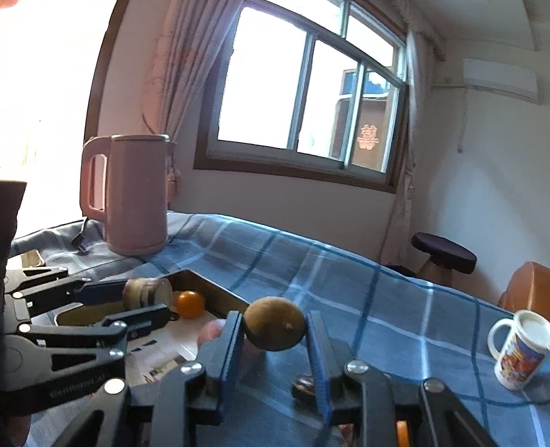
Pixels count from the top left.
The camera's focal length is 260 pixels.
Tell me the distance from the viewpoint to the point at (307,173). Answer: 163.0 cm
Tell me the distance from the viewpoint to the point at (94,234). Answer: 46.6 cm
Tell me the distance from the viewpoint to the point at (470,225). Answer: 192.0 cm
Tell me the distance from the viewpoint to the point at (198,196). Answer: 126.9 cm
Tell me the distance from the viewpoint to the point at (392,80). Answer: 189.2 cm
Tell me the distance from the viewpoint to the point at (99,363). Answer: 8.9 cm
